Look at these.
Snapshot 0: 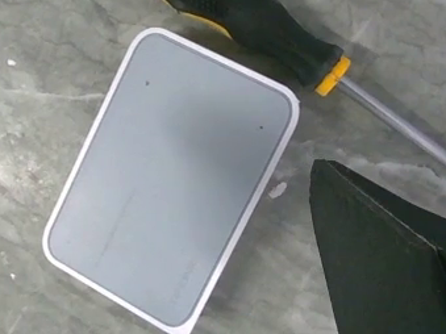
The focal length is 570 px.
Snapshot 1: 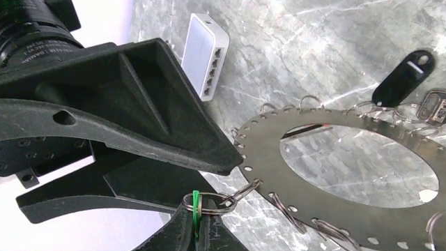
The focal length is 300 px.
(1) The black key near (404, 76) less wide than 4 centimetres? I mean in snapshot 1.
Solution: Yes
